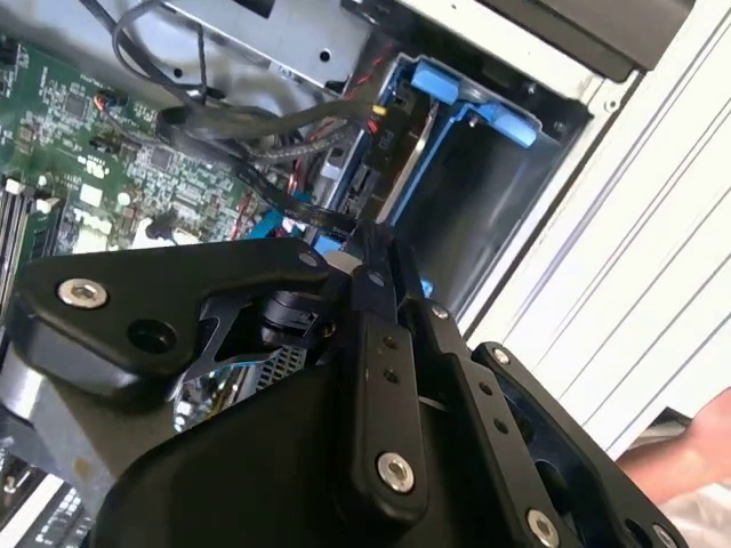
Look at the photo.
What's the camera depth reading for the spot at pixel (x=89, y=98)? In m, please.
0.288
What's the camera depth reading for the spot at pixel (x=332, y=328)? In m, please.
0.114
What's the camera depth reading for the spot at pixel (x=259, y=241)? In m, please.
0.110
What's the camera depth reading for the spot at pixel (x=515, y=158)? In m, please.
0.206
